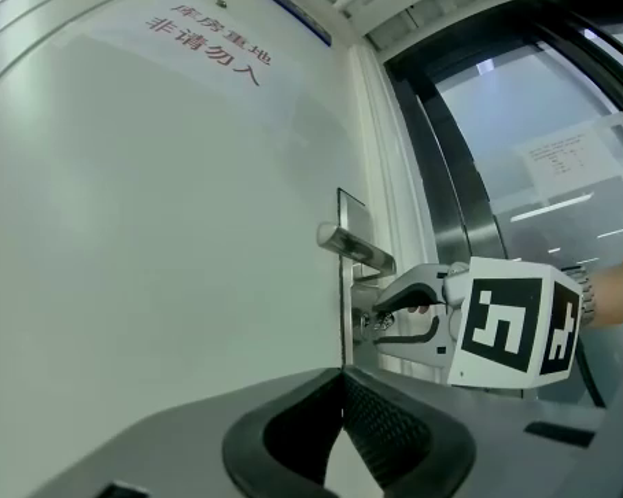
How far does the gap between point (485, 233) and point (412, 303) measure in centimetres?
54.1

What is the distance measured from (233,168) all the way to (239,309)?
138 mm

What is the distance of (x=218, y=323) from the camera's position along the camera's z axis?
154mm

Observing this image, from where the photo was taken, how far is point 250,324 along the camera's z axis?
0.17 m

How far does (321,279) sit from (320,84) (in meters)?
0.41

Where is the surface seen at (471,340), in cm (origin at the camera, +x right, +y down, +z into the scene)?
(10.3, 5.9, 10.4)

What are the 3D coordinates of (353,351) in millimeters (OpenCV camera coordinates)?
(50, 126, 232)

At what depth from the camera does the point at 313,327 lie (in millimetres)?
214

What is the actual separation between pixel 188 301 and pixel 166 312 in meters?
0.02

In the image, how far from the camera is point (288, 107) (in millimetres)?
289

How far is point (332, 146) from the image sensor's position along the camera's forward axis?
0.34m

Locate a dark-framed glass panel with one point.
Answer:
[542, 83]

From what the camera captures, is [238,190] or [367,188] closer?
[238,190]

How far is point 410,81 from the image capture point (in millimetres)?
870

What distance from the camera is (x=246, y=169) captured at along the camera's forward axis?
0.699 feet

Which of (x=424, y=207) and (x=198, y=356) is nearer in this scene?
(x=198, y=356)

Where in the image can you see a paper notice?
(570,155)

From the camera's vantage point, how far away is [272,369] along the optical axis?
16.9 cm

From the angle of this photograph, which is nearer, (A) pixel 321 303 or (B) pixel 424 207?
(A) pixel 321 303
